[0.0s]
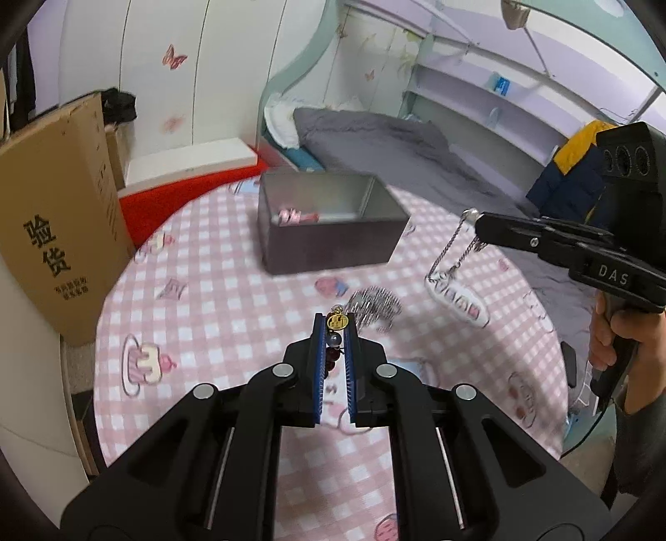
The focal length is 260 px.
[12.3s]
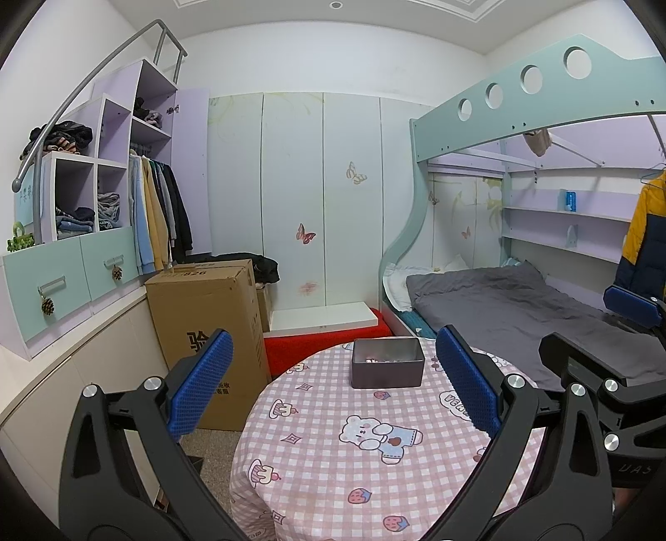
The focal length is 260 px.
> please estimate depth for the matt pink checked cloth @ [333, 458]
Approx. 296 mm
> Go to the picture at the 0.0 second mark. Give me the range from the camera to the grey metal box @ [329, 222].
Approx. 221 mm
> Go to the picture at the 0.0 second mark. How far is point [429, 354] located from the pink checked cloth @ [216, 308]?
Approx. 198 mm
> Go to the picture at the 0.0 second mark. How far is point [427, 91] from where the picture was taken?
Approx. 1562 mm
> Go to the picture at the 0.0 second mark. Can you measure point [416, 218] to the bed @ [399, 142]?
Approx. 1082 mm
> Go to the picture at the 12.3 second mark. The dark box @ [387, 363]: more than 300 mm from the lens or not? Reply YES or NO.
YES
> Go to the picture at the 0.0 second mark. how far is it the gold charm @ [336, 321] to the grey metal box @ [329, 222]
Approx. 121 mm
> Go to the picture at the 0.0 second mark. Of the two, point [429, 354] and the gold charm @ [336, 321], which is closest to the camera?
The gold charm @ [336, 321]
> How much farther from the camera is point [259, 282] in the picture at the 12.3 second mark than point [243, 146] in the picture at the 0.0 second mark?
191 mm
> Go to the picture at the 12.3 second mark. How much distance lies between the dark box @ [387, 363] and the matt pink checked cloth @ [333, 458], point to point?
Approx. 208 mm
